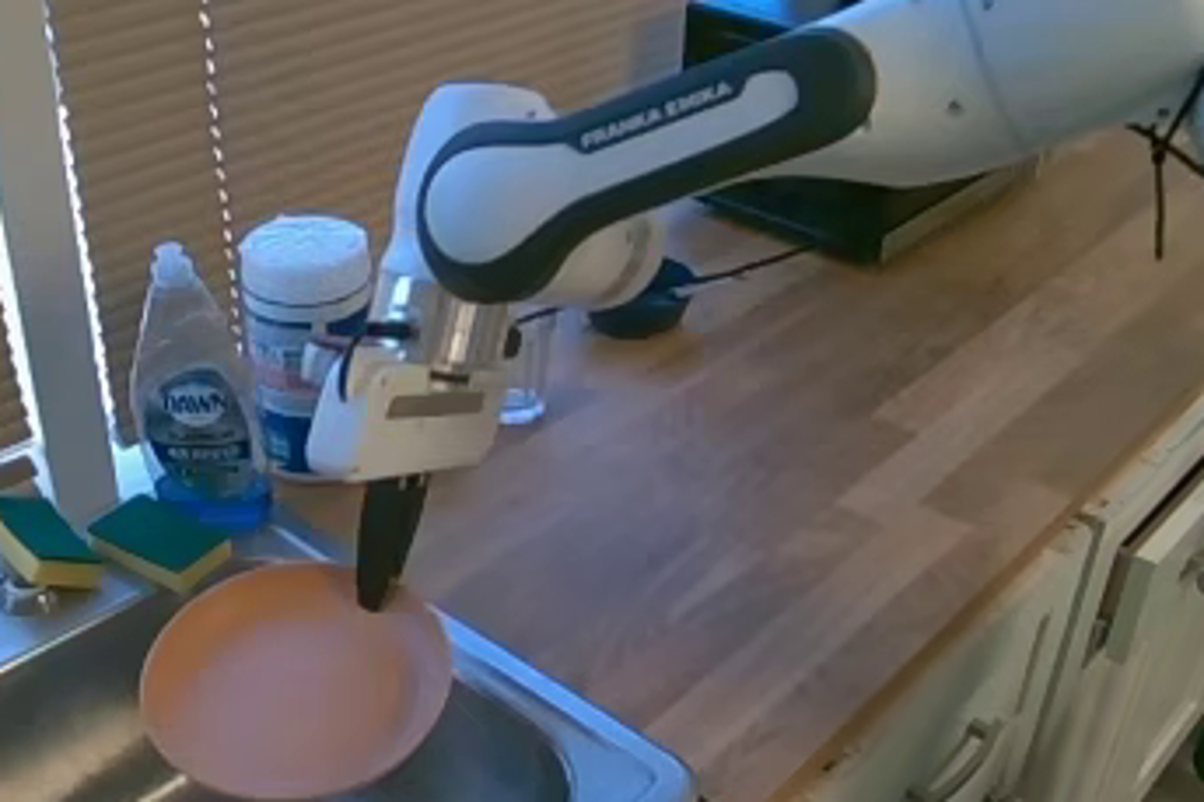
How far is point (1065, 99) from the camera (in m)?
0.690
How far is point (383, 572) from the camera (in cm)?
93.9
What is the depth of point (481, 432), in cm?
99.5
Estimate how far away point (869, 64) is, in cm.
70.2
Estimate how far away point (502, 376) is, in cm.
98.4
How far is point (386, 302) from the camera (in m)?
0.898
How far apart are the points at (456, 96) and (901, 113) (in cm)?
28.2
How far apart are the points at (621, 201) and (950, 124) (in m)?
0.168
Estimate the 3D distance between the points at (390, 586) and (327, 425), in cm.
15.2
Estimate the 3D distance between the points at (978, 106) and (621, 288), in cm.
23.2
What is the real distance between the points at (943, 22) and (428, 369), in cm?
36.9
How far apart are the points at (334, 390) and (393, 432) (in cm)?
5.3
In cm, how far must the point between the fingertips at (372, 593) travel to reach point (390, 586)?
1.4
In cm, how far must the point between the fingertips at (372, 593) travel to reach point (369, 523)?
5.3
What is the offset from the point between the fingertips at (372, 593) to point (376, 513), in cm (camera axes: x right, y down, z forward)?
0.3, -5.7, -2.4
